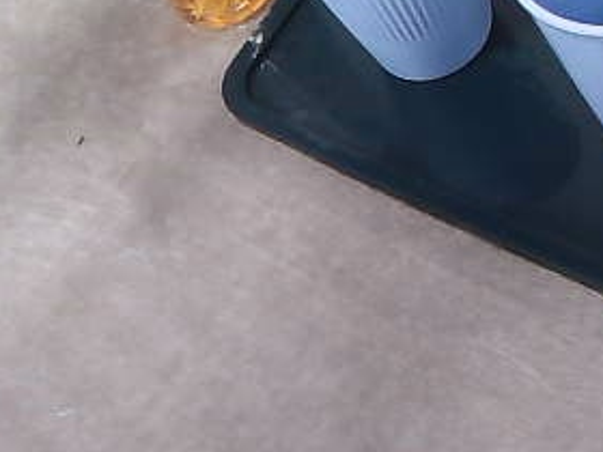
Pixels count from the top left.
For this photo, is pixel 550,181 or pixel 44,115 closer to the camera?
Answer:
pixel 550,181
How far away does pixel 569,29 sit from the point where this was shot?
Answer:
280 mm
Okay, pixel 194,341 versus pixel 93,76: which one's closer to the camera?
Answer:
pixel 194,341
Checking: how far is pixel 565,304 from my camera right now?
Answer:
360 mm
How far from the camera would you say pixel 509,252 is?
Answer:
378 mm
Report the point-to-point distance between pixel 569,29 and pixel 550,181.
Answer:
109 mm
